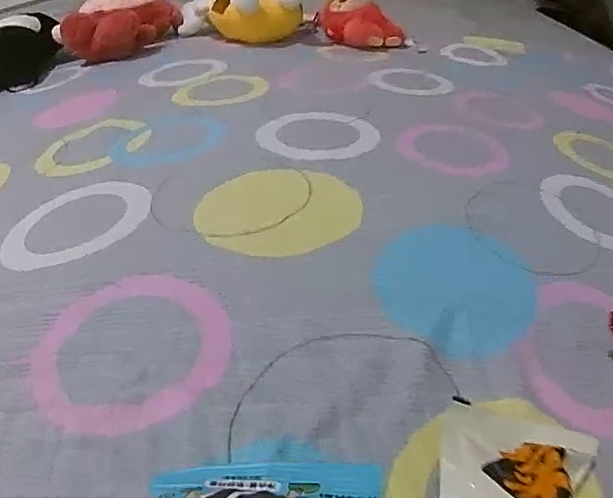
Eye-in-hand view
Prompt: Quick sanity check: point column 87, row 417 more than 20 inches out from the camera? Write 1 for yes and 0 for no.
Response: 0

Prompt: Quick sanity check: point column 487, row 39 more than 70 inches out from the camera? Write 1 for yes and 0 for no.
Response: 0

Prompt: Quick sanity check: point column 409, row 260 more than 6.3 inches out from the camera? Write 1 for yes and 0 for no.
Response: 1

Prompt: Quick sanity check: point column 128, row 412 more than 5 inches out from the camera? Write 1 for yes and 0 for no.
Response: 1

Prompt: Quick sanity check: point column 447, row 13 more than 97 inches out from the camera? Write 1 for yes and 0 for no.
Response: 0

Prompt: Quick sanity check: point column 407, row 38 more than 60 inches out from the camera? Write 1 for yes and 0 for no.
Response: 0

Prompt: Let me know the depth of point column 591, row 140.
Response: 19.9 inches

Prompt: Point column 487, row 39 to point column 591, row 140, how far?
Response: 17.2 inches

